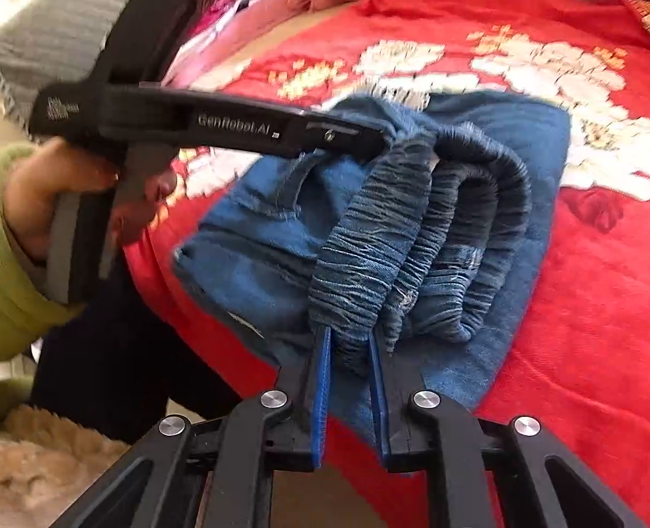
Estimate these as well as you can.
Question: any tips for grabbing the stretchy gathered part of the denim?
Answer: pinch it firmly and lift slowly so the folds stay put

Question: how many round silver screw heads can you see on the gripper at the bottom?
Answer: four

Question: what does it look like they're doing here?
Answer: they seem to be folding up a piece of blue denim clothing with hand-held grippers.

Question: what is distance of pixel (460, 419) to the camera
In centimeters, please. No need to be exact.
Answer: about 7 cm

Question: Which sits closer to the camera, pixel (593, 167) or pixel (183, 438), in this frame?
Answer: pixel (183, 438)

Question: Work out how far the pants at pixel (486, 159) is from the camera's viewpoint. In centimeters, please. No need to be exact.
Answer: about 13 cm

